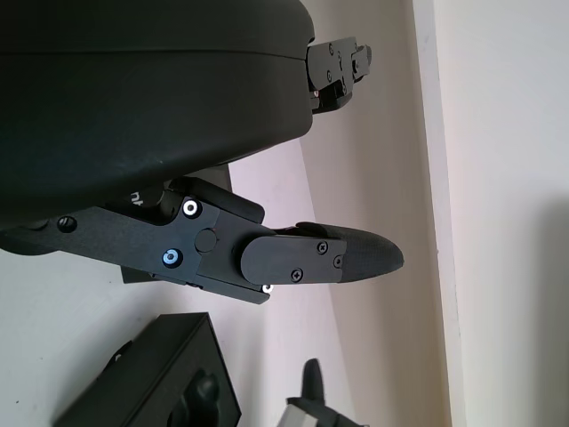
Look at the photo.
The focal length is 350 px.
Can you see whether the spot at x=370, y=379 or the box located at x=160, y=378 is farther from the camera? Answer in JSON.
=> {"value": "spot at x=370, y=379"}
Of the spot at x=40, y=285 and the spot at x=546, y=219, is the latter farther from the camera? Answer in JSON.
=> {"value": true}
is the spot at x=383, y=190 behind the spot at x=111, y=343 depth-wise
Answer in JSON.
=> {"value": true}
